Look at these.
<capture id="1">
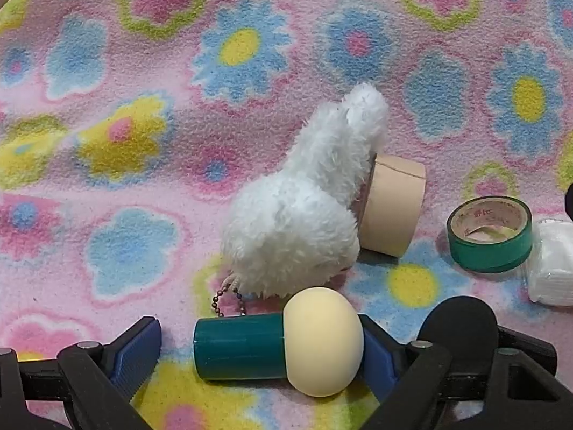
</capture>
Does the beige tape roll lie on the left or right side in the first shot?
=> right
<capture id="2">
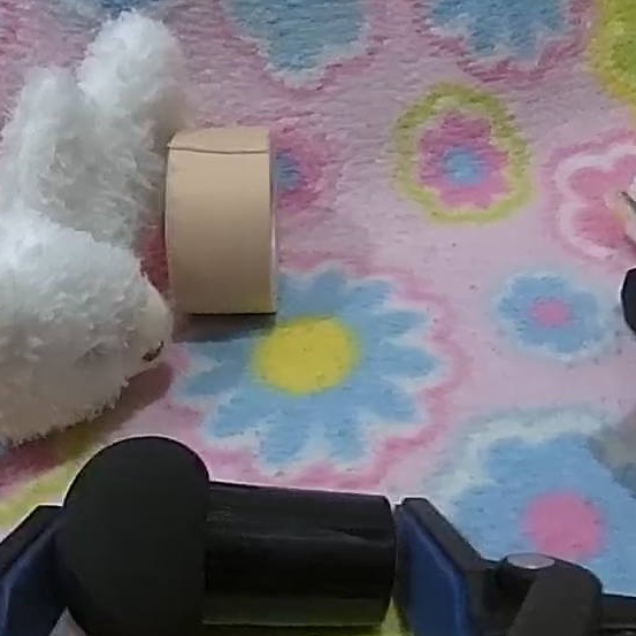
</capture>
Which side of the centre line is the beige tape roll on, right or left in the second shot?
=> left
